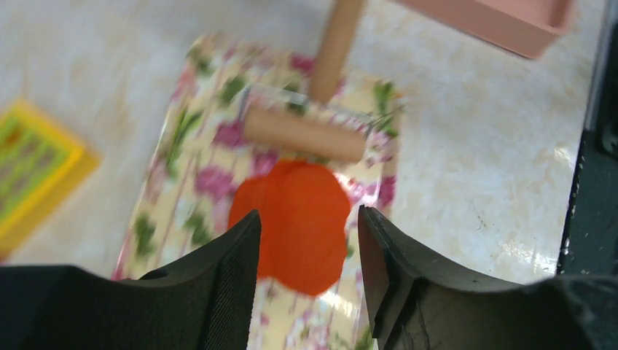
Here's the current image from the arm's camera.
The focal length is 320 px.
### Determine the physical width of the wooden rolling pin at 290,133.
1.0 in.

